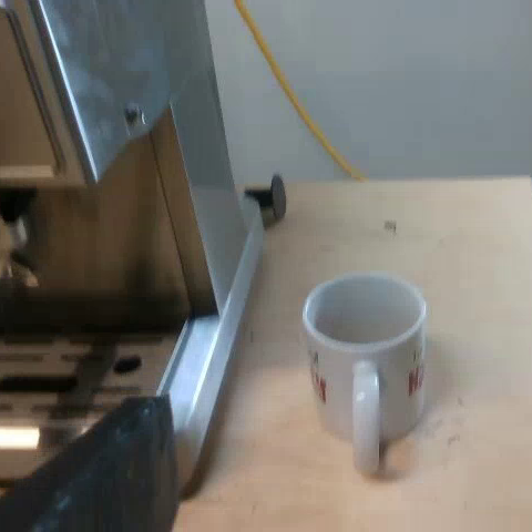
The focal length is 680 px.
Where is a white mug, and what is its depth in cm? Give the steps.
Position in the image: (365, 355)
Opposite edges: (312, 378), (424, 368)
Apparent span = √((424 − 312)² + (378 − 368)²) = 112 px
Real span ≈ 7.5 cm
Distance = focal length × real span / apparent span = 680 × 7.5 / 112 = 45.5 cm
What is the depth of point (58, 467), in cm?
8.0
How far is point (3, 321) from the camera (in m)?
0.514
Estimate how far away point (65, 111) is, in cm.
30.1
